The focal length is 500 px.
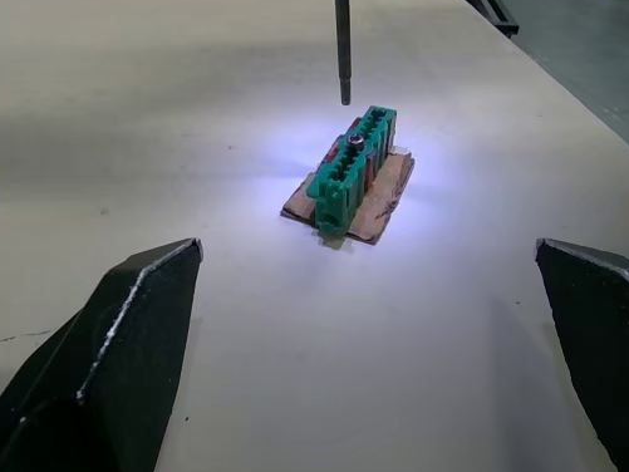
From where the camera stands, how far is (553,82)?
21.2cm

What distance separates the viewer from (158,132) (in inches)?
6.94

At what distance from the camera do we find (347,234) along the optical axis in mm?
137

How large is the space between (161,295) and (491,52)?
21.5 centimetres

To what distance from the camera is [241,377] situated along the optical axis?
107 mm

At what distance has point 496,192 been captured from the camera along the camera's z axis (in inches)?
6.12

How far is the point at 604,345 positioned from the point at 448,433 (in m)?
0.036

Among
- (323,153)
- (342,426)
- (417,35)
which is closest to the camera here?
(342,426)

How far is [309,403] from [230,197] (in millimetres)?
72

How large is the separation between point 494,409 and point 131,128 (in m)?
0.148

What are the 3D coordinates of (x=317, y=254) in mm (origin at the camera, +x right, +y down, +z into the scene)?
(0, 5, 135)

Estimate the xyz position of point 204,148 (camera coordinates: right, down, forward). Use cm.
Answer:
(-3.8, -3.0, 17.0)

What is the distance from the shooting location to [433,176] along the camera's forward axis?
161 mm

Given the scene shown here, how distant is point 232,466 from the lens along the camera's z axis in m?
0.093

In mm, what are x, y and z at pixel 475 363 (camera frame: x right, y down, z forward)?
(35, 28, 109)

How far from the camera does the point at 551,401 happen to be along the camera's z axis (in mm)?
102

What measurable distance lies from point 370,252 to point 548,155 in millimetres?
83

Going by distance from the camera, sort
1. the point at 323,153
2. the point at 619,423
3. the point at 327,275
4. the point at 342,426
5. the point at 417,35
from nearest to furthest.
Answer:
the point at 619,423
the point at 342,426
the point at 327,275
the point at 323,153
the point at 417,35

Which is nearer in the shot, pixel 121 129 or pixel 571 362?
pixel 571 362

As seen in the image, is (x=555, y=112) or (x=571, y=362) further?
(x=555, y=112)

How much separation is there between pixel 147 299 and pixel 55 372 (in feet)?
0.054

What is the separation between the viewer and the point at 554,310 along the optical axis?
0.092 metres

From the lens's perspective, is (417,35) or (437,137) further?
(417,35)
